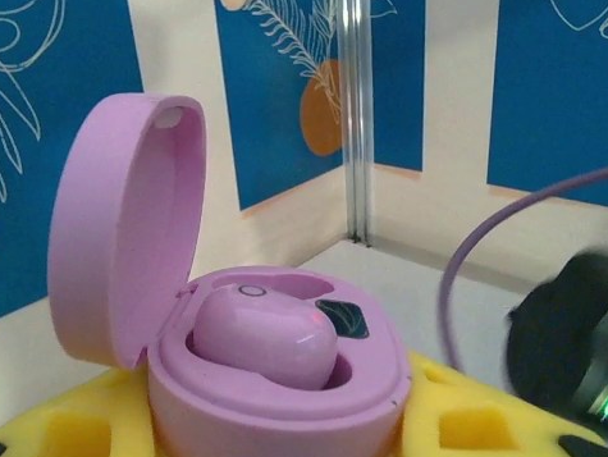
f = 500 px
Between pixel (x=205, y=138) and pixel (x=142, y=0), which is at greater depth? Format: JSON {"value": "pixel (x=142, y=0)"}
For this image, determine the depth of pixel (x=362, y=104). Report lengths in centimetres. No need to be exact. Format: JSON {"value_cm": 87}
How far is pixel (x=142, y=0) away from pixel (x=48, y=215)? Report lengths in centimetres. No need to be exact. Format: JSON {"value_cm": 27}
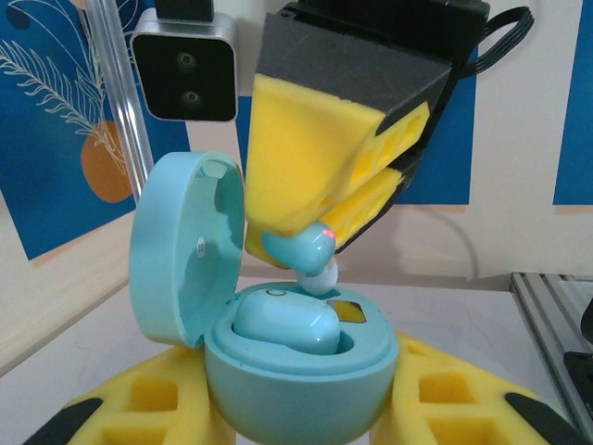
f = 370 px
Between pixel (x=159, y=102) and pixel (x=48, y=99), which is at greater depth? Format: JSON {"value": "pixel (x=48, y=99)"}
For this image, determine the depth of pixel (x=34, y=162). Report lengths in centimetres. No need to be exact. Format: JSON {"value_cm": 58}
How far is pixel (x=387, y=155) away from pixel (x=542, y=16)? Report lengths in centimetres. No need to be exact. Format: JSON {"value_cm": 57}
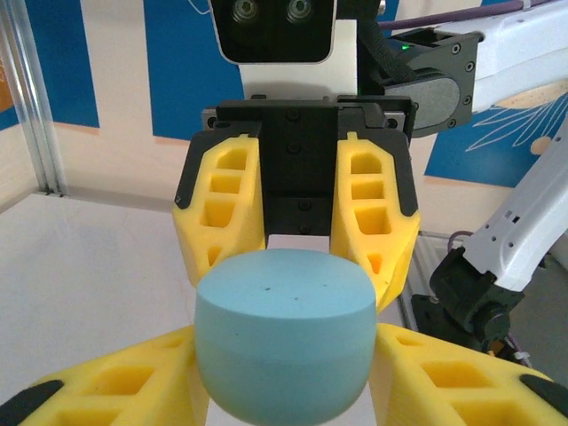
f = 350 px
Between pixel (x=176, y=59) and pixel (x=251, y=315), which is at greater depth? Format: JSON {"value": "pixel (x=176, y=59)"}
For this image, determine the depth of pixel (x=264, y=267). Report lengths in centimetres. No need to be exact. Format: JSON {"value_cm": 8}
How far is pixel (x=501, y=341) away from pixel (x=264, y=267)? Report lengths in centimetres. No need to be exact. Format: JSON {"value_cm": 52}
